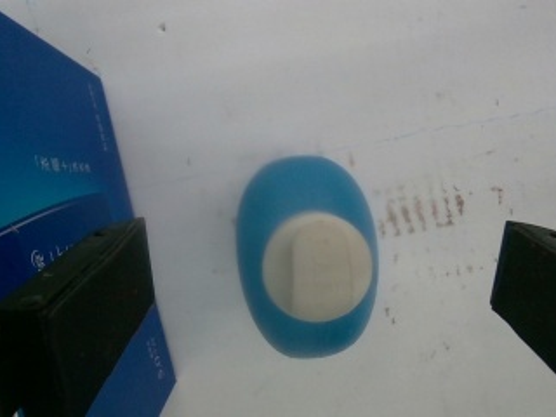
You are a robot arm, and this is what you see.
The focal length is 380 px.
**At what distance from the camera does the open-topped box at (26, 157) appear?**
About 0.178 m from the camera.

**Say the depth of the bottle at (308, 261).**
The camera is 0.105 m from the bottle at (308, 261).

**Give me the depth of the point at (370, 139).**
Estimated at 0.311 m.

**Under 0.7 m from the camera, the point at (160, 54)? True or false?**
true

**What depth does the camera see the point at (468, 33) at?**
Roughly 0.306 m.

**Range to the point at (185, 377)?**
Somewhere near 0.321 m.

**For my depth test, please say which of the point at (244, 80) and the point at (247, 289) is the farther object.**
I'd go with the point at (244, 80).

